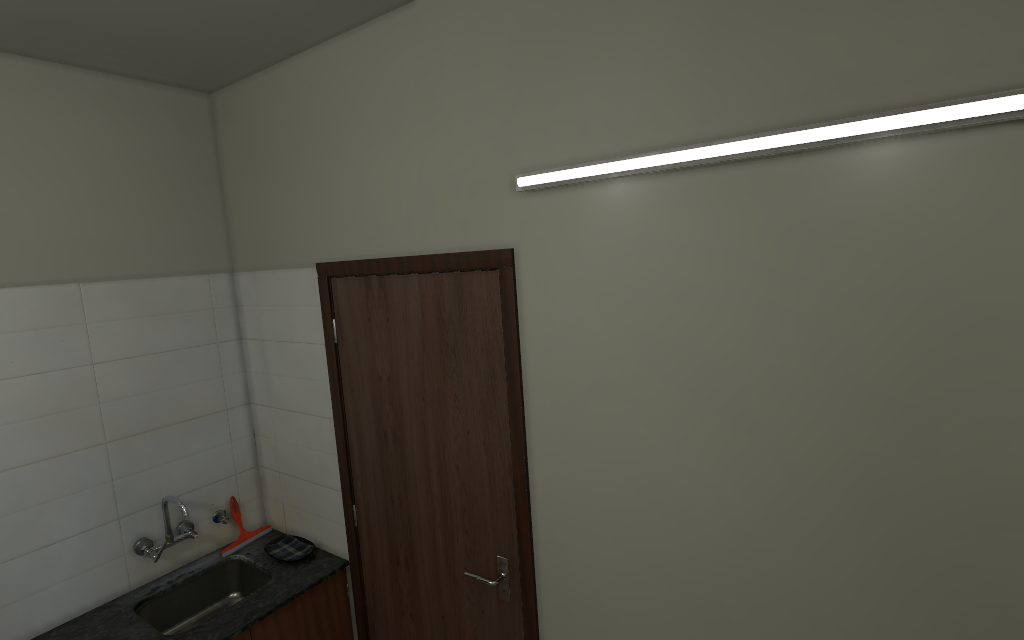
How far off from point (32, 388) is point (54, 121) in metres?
0.927

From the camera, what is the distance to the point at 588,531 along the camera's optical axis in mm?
1486

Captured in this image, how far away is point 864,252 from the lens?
40.62 inches

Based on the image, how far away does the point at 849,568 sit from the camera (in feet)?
3.688

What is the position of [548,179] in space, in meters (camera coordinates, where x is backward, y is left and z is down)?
(-1.348, -0.093, -0.358)

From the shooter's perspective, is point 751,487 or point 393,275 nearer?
point 751,487

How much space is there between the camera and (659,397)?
4.303 feet

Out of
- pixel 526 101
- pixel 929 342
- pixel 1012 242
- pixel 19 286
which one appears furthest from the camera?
pixel 19 286

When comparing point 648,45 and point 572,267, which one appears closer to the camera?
point 648,45

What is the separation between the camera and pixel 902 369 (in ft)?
3.358

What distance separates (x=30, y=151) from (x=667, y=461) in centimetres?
227.2

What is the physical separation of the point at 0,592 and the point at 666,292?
2.319 metres

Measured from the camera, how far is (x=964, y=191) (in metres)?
0.936

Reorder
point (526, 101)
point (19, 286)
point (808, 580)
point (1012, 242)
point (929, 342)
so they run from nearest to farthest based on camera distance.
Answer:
1. point (1012, 242)
2. point (929, 342)
3. point (808, 580)
4. point (526, 101)
5. point (19, 286)

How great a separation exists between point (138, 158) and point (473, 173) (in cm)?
144.7

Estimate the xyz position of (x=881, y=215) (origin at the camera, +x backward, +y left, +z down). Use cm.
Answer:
(-100.8, -70.5, -19.9)

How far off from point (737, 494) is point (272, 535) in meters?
2.073

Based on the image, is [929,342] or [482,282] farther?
[482,282]

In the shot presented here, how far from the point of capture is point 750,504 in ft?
4.011

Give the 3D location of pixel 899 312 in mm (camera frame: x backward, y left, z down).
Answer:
(-1014, -743, -14)

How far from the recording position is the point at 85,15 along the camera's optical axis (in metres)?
1.531

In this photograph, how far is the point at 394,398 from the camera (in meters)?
1.874

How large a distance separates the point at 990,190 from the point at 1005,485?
1.743 feet
